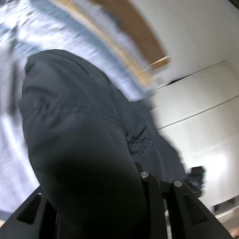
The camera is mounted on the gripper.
Depth of the spot at pixel (115, 42) from the viewer?
Answer:
about 0.9 m
How much distance separates the camera from the spot at pixel (204, 80)?
Answer:
about 1.5 m
What is the depth value of the spot at pixel (156, 65)?
Answer:
about 1.6 m
How distant is the spot at pixel (136, 52) from the spot at pixel (181, 66)?
Answer:
about 1.0 m
Less than 1 m between the lens and the spot at pixel (192, 70)?
Answer:
no
does the spot at pixel (136, 52) exceed 0.8 m in distance from the camera
Answer:
yes
What's the camera depth reading for the spot at pixel (181, 66)?
Answer:
about 1.6 m
